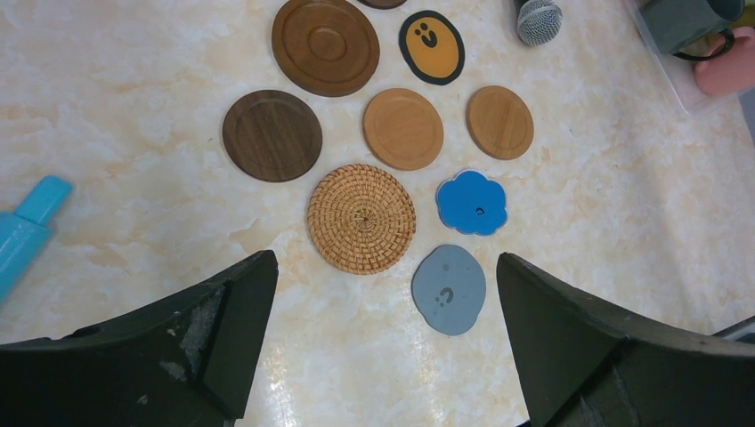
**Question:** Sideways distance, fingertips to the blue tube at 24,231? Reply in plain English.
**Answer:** That's 9.9 inches left.

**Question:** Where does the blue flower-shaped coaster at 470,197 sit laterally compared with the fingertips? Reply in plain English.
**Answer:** Something like 3.7 inches right.

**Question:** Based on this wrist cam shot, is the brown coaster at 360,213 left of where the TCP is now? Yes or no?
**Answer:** yes

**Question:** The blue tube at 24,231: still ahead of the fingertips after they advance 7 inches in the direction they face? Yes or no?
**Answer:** no

